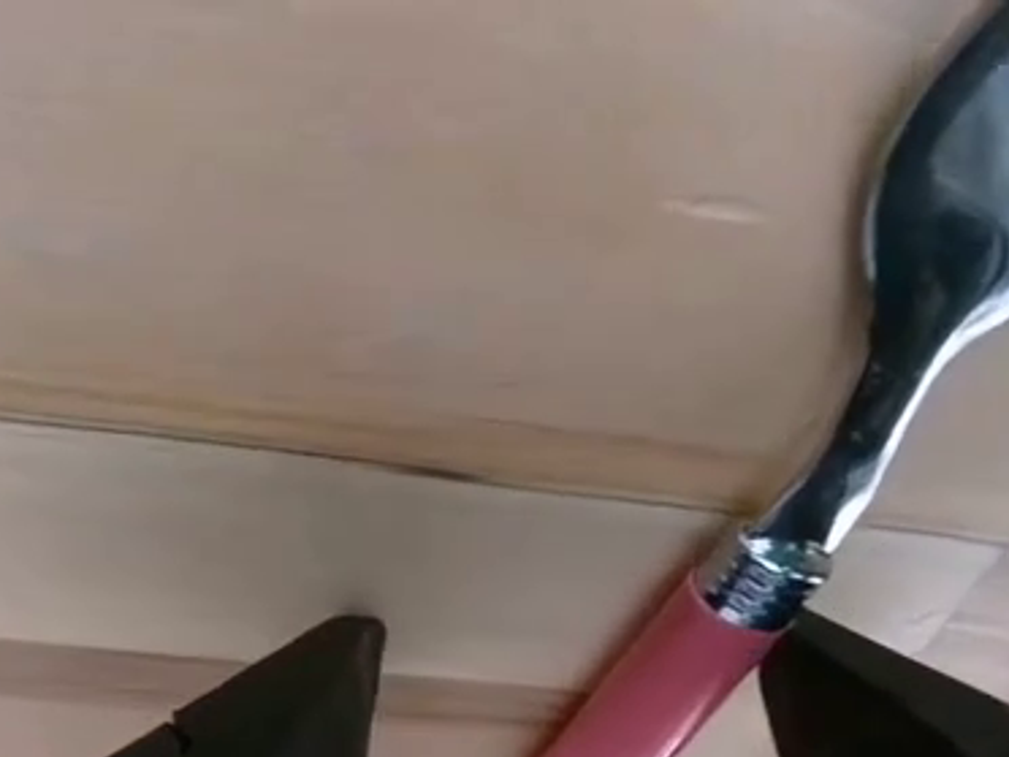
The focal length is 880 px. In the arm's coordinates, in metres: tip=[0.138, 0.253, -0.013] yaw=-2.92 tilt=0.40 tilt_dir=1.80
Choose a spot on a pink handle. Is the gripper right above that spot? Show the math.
Pink handle: at (690, 655)
Spot straight below the gripper: (578, 636)
Gap right in the image ≈ 0.012 m
Gap up in the image ≈ 0.006 m (measured in the arm's xy plane; from this camera angle, the point appears below the landing spot)
Image right, in the arm's axes = (cos(yaw), sin(yaw)) = (cos(-2.92), sin(-2.92)) = (-0.976, -0.220)
Image up, in the arm's axes = (-sin(yaw), cos(yaw)) = (0.220, -0.976)
Move = gap right · image right + gap up · image up = 0.012 · (-0.976, -0.220) + 0.006 · (0.220, -0.976) = (-0.010, -0.008) m
Goal = tip + move = (0.138, 0.253) + (-0.010, -0.008) = (0.128, 0.245) m
Distance to move = √((-0.010)² + (-0.008)²) = 0.013 m
Lined up (within 0.02 m)? 0.013 < 0.02, so yes
